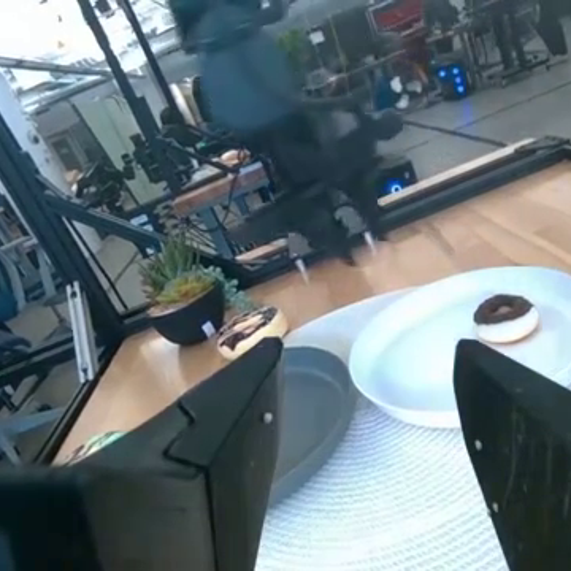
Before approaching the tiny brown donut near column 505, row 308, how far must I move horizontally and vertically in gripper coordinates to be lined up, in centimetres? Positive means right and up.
13.1, -10.7
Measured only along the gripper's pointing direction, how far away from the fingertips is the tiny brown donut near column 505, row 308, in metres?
0.281
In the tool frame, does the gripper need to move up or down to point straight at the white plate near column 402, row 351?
down
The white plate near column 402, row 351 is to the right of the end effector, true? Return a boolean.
True
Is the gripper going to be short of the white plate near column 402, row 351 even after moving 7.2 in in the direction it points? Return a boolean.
True
